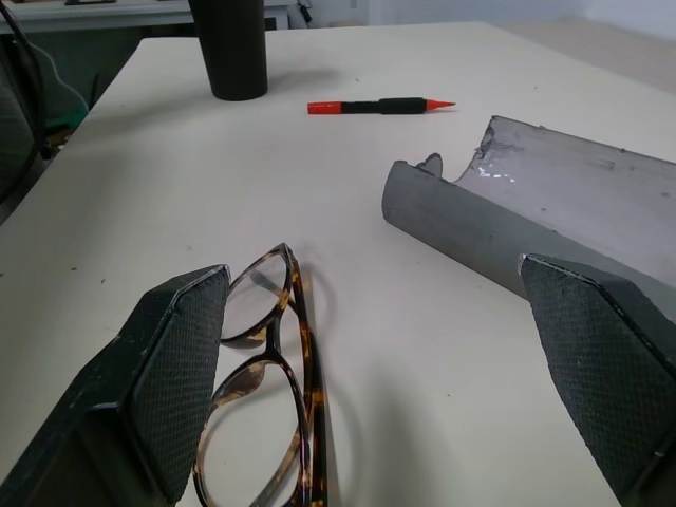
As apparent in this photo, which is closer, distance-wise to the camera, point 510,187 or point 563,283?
point 563,283

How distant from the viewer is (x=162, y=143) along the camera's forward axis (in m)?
0.348

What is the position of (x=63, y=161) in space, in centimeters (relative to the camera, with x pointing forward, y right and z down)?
(32.7, -21.3, -7.4)

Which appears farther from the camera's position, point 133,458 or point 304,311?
point 304,311

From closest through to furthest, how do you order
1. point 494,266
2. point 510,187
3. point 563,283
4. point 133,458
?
1. point 133,458
2. point 563,283
3. point 494,266
4. point 510,187

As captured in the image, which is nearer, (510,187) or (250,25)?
(510,187)

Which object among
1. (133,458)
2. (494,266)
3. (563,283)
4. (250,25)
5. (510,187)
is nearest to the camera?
(133,458)

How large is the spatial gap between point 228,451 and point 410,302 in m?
0.101

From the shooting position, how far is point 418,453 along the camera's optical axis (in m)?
0.139

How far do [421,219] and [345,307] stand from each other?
0.067 meters

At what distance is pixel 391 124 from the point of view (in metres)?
0.366

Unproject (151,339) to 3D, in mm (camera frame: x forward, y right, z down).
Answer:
(64, -28, 13)

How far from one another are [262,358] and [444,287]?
0.098 meters

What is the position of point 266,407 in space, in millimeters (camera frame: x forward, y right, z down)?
(155, -24, 57)

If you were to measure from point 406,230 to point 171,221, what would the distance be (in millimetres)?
143

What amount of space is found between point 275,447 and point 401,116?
12.41 inches

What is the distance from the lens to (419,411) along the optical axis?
15.1 centimetres

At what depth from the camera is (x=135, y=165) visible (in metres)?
0.317

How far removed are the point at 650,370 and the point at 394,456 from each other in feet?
0.320

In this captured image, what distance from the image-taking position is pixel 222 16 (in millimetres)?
373

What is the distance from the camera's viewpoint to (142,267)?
22.1 cm

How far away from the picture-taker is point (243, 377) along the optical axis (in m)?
0.152

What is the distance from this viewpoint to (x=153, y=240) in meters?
0.240
